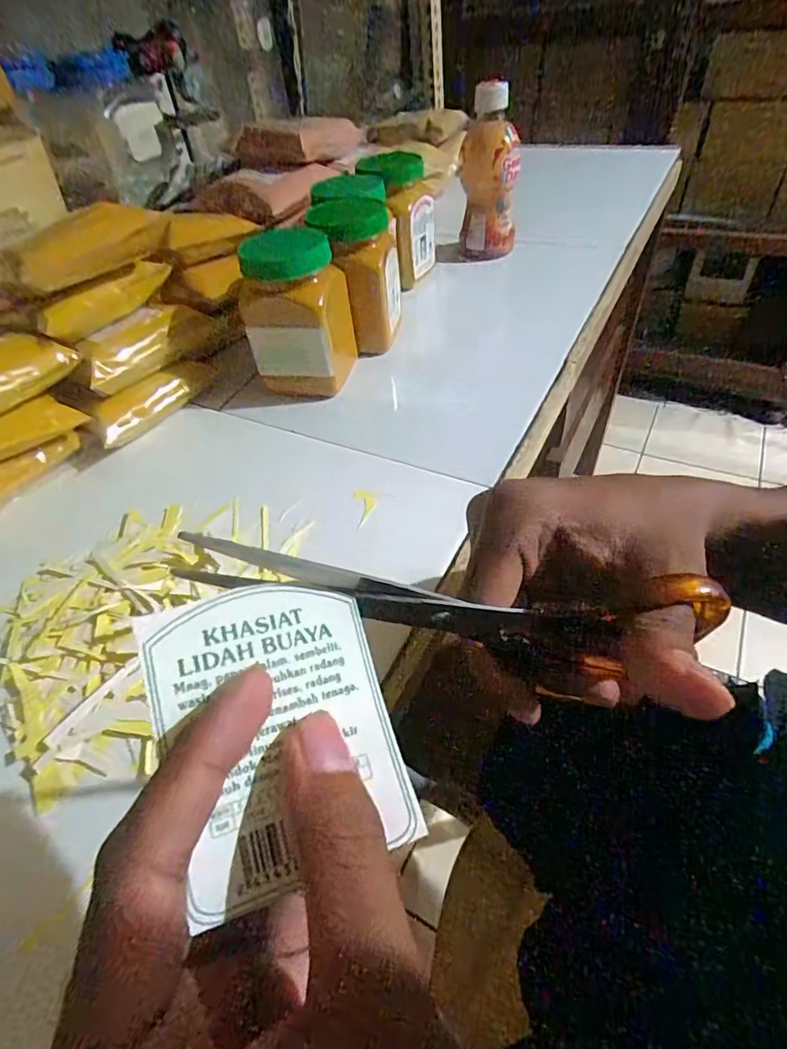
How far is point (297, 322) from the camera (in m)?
0.36
